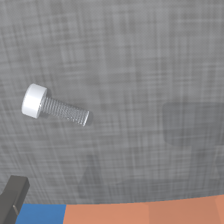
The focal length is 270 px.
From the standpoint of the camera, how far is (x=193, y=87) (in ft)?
0.825

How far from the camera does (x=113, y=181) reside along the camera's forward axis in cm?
32.7

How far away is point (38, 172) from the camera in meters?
0.326

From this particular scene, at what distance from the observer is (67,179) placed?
330mm

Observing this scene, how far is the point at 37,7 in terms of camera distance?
217mm

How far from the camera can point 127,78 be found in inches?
9.87

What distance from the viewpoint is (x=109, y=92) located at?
0.852ft

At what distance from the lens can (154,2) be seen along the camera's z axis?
0.210 meters

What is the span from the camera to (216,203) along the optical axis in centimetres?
71.1
